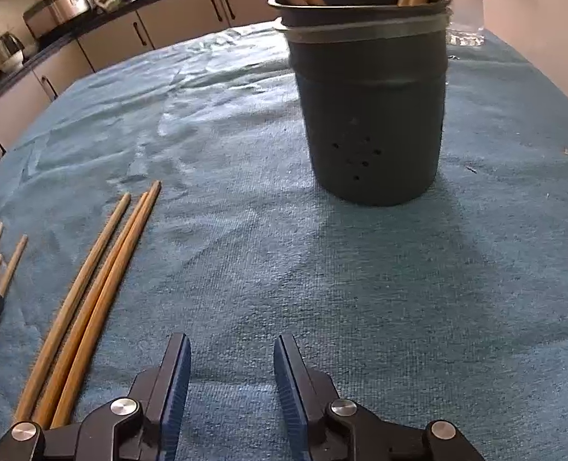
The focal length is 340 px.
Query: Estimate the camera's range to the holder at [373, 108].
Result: Roughly 12.7 cm from the viewpoint.
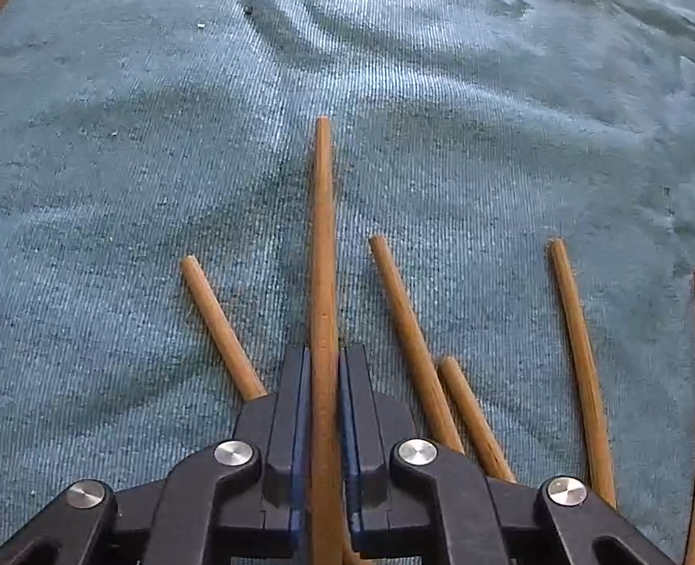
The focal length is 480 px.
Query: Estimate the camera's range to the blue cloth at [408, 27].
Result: Roughly 17.5 cm from the viewpoint.
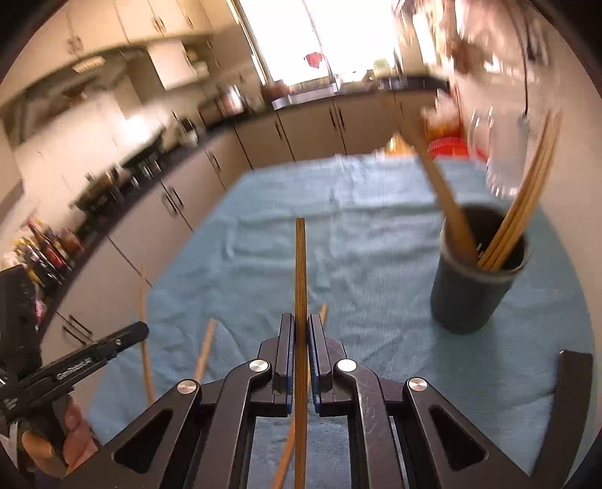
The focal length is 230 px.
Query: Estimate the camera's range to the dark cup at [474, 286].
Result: Roughly 12.8 cm from the viewpoint.
